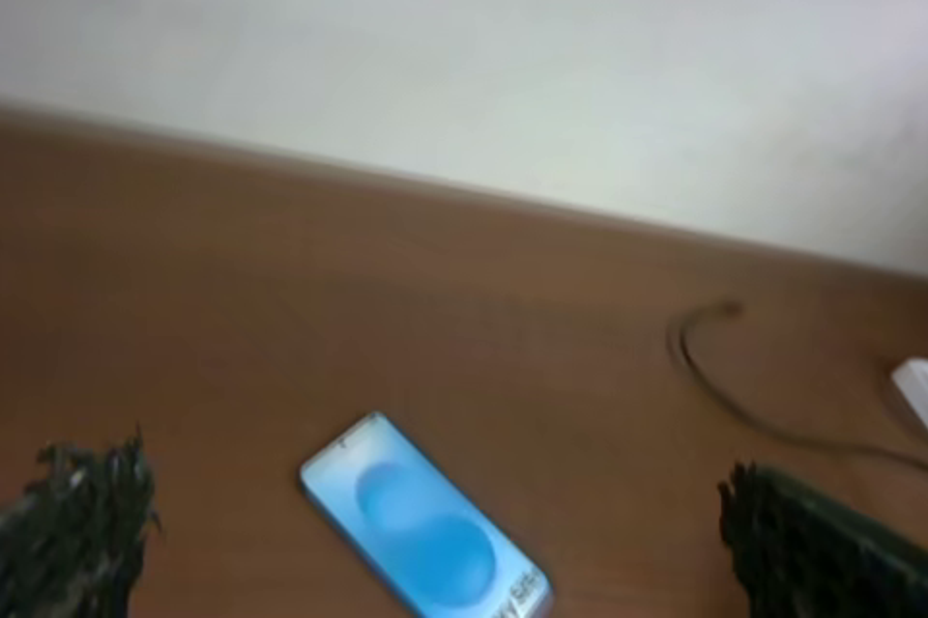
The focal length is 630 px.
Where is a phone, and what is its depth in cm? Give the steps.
Location: (451, 562)
Opposite edges: (385, 579), (466, 498)
Size in pixels = √((466 - 385)² + (579 - 498)²) = 115 px
Physical size ≈ 7.2 cm
Depth = focal length · physical size / size in pixels = 630 · 7.2 / 115 = 39.4 cm
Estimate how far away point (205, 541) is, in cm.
35.5
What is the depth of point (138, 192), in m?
0.541
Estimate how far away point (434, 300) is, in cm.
54.9
